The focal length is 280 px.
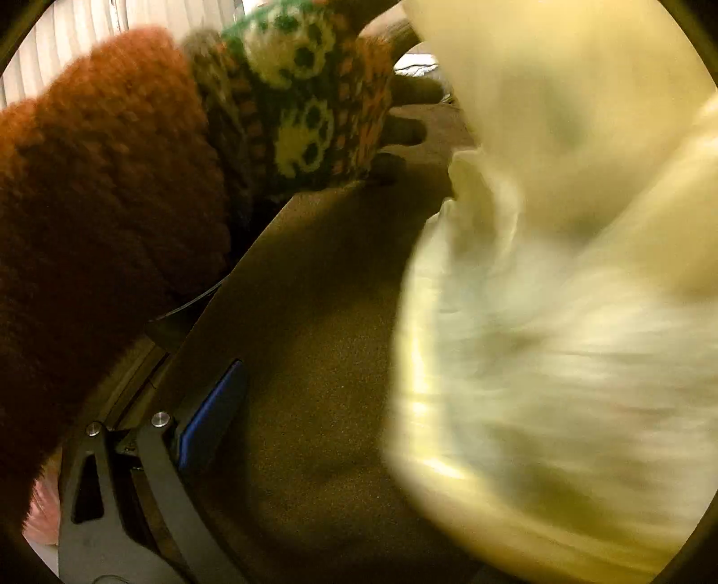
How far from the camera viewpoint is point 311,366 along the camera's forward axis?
0.115 meters

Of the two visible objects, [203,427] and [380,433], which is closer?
[203,427]

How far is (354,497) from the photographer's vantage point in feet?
0.270

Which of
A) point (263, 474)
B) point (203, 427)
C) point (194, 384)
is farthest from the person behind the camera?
point (194, 384)

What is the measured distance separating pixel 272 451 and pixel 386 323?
2.98 inches

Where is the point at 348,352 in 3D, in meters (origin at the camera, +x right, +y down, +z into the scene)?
(-0.003, 0.028, 0.119)

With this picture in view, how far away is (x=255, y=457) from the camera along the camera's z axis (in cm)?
9.1

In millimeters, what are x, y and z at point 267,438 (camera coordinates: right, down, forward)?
(-36, 61, 96)

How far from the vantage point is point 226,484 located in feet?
0.271

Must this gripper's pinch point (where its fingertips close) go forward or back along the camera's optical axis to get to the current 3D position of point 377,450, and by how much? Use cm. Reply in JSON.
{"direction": "back", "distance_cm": 3.7}

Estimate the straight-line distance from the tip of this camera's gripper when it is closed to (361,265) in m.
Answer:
0.049

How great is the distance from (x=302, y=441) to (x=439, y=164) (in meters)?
0.220

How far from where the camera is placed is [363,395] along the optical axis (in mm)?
107

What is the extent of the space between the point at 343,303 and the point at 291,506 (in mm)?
95

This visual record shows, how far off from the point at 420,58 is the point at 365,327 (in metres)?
1.137

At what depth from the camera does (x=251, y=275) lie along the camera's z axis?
14.6 cm

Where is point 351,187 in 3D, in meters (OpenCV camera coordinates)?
(-0.004, -0.072, 0.191)

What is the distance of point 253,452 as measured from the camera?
3.63 inches

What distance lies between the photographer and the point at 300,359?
11.7cm

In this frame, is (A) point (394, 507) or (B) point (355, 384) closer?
(A) point (394, 507)

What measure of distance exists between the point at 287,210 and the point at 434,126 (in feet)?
0.653

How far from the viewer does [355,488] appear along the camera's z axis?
84mm

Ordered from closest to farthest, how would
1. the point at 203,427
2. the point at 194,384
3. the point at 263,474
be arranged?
the point at 203,427, the point at 263,474, the point at 194,384

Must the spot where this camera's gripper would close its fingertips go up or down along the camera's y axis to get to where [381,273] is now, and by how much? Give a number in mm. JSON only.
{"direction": "up", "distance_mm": 42}

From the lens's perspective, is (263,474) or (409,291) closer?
(263,474)

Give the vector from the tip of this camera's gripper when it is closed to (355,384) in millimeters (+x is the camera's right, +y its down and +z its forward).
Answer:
(0, 5, -21)
